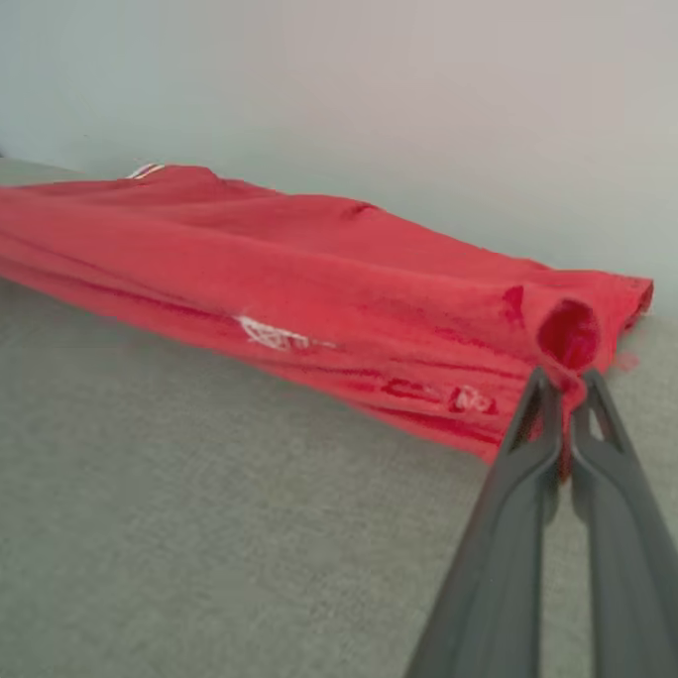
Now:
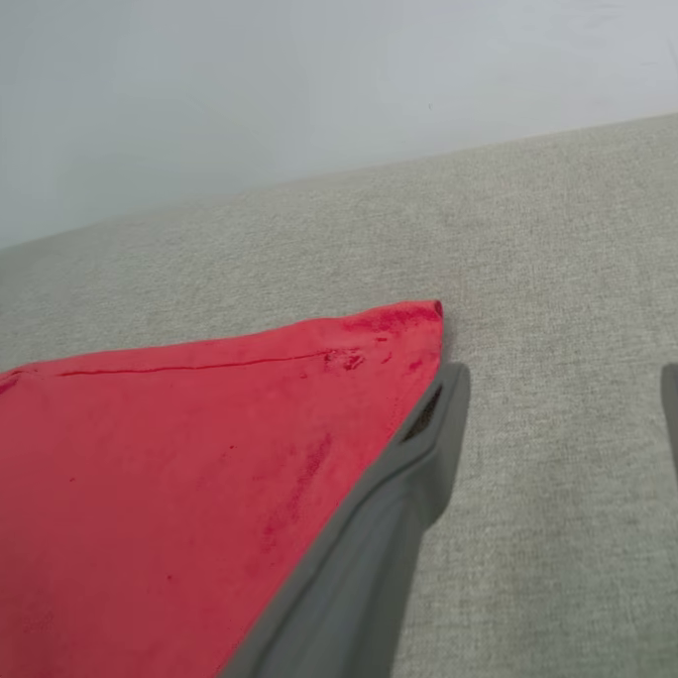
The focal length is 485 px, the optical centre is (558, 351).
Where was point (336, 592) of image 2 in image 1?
on the gripper
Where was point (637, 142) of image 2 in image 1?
out of view
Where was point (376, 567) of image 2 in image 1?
on the gripper
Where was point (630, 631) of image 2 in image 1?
out of view
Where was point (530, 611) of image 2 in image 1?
out of view
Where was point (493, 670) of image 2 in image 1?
out of view
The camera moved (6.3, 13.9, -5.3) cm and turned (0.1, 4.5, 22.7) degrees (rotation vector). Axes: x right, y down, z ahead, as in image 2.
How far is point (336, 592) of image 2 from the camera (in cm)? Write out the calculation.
Same point in image 1: it moves with the camera, so can't triangulate
Depth by eye ≈ 6.1 cm
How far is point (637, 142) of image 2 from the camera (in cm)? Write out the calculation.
Same point in image 1: out of view, so can't triangulate
Depth by eye ≈ 28.4 cm
